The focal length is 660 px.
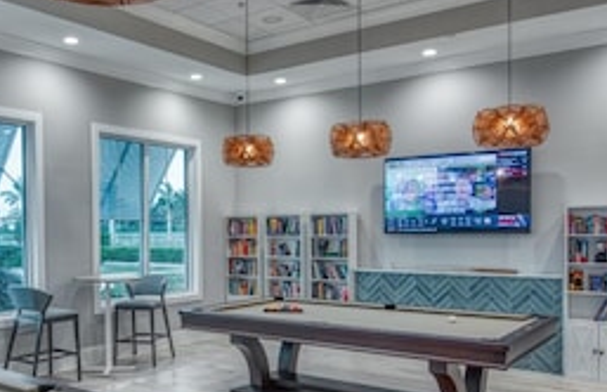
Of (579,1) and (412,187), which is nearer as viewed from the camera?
(579,1)

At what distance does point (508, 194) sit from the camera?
23.5ft

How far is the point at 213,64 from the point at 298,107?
1625 mm

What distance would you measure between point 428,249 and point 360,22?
8.41ft

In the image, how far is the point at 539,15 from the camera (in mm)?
6329

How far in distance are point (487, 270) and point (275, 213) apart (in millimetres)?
2794

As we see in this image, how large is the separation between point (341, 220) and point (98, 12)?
375cm

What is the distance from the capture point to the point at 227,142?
624 centimetres

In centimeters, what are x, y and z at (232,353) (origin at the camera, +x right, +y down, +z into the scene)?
(-80, 175, 713)

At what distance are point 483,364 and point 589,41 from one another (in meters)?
4.21

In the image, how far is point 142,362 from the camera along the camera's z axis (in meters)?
6.48

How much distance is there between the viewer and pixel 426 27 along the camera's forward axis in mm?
6921

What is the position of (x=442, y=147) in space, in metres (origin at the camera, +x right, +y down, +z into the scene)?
(1.46, -0.49, 7.68)

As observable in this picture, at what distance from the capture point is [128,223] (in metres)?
7.61

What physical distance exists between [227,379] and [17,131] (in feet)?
10.5

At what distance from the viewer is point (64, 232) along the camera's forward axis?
258 inches

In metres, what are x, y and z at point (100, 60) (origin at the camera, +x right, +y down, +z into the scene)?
(-2.18, -1.41, 6.97)

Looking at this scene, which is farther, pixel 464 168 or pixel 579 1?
pixel 464 168

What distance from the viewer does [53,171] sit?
6.48 metres

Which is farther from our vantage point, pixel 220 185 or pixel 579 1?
pixel 220 185

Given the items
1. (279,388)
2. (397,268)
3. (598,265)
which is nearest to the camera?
(279,388)

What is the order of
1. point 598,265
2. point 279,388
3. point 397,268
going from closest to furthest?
point 279,388 → point 598,265 → point 397,268

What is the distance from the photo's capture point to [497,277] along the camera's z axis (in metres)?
6.89
